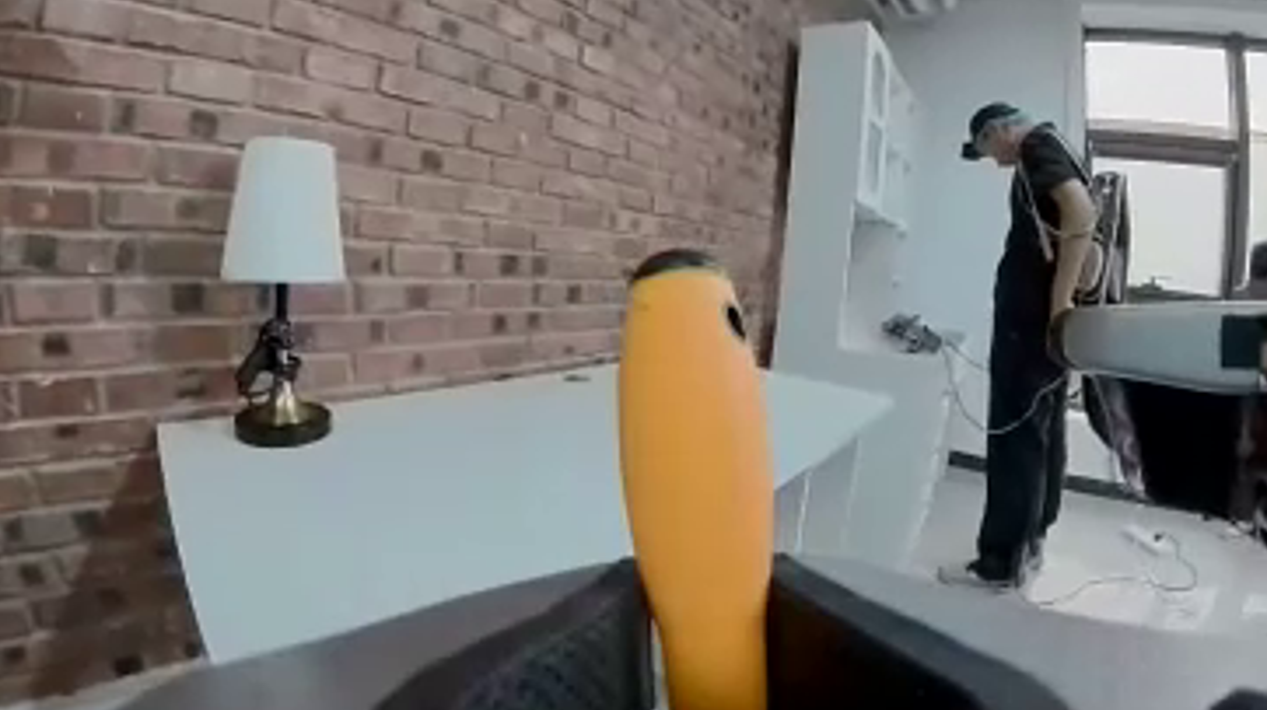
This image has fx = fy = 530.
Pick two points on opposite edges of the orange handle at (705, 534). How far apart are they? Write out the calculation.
Actual size ≈ 2.6 cm
Endpoints: (634, 545), (776, 525)
Size in pixels = √((776 − 634)² + (545 − 525)²) = 143 px
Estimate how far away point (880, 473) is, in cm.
172.8
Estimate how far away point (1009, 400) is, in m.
1.493
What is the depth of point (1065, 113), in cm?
250.8
